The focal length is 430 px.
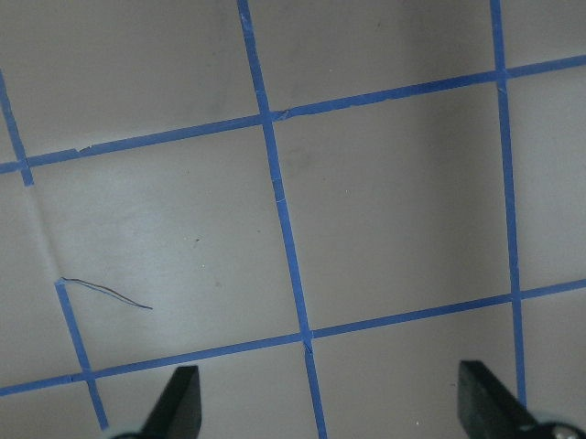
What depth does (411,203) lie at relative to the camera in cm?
44.9

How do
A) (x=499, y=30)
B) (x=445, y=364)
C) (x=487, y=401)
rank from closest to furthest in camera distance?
1. (x=487, y=401)
2. (x=499, y=30)
3. (x=445, y=364)

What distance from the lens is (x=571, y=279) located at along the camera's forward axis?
1.558 feet

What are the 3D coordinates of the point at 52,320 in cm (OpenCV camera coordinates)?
(-26.2, 10.9, 45.9)

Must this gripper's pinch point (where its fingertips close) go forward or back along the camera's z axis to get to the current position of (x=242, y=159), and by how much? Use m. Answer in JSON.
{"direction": "forward", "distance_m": 0.271}

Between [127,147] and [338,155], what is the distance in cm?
21.1

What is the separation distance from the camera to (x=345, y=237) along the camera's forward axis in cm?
45.4

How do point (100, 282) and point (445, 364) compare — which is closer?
point (100, 282)

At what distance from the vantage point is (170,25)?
15.82 inches

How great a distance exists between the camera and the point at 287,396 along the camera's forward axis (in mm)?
491

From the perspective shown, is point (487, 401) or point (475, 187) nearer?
point (487, 401)

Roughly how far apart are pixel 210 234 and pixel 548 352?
412 millimetres

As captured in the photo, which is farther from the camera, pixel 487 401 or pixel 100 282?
pixel 100 282

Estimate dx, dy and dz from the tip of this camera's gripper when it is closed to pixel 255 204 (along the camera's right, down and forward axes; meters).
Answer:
(-0.052, -0.073, 0.282)

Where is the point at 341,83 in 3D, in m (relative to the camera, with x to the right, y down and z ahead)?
(0.046, -0.134, 0.420)

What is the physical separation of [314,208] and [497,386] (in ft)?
1.079

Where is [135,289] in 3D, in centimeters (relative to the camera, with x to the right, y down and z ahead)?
(-17.1, 7.5, 45.6)

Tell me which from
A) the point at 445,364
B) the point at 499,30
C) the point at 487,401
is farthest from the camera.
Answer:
the point at 445,364

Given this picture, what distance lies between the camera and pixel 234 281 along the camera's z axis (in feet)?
1.506

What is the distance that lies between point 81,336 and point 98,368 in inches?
1.66

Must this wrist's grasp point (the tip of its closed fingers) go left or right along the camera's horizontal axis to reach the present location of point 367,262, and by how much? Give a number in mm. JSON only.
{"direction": "right", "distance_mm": 67}

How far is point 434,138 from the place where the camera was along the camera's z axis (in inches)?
17.14

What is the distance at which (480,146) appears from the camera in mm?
439

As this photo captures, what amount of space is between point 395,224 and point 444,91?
143 millimetres

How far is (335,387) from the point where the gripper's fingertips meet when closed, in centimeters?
36.0

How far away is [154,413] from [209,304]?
0.356m

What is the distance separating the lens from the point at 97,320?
0.462 metres
